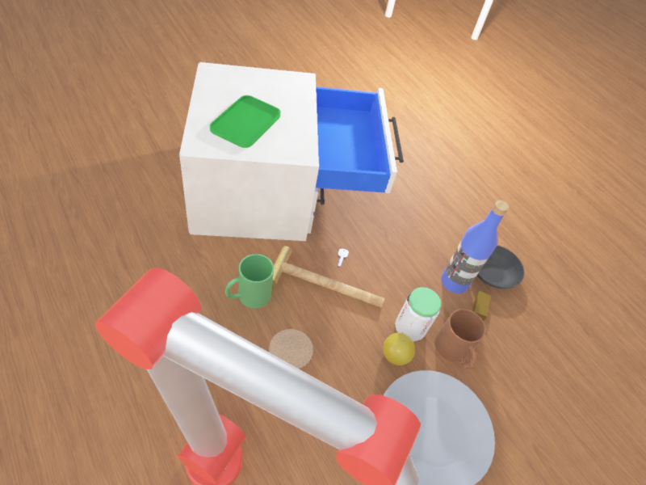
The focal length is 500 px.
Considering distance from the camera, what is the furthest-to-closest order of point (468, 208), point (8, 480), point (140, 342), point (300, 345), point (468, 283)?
point (468, 208)
point (468, 283)
point (300, 345)
point (8, 480)
point (140, 342)

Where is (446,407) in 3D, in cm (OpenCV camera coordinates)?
(27.3, 36.4, 110.2)

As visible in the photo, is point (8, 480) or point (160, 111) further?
point (160, 111)

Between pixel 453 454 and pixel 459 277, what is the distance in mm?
416

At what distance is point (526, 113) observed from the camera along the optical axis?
1.84 meters

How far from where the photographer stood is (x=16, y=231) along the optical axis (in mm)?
1234

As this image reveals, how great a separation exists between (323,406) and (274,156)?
657 millimetres

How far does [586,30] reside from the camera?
2.31 m

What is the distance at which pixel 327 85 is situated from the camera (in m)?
1.78

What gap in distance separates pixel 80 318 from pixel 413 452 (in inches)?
30.72

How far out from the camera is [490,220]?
43.83 inches

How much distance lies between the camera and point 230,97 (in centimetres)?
123.2

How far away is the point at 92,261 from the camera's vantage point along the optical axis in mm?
1212

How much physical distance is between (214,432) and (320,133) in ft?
2.65

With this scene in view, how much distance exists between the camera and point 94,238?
4.112ft

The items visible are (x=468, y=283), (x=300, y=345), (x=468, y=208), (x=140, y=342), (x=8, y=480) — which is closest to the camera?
(x=140, y=342)

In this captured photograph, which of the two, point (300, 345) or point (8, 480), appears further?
point (300, 345)

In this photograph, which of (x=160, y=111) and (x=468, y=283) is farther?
(x=160, y=111)

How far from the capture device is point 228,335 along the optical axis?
0.60 metres

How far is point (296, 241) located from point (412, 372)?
45.2 centimetres

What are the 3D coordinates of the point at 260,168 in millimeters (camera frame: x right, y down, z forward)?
(-140, -166, 1123)

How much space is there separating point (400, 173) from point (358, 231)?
286 mm

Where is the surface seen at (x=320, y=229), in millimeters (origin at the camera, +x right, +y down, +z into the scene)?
(-8, -36, 1370)
